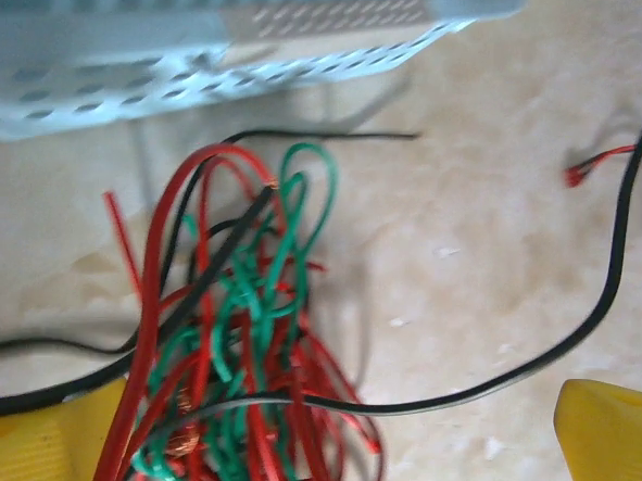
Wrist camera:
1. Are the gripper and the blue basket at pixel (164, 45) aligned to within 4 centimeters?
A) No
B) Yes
A) No
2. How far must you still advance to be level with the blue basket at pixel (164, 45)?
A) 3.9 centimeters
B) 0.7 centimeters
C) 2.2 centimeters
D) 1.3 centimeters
A) 3.9 centimeters
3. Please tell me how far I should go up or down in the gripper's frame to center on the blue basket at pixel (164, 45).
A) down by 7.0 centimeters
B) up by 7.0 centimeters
B) up by 7.0 centimeters
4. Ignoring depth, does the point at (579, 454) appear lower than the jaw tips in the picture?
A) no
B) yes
B) yes
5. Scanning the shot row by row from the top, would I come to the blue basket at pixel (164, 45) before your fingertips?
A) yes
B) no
A) yes
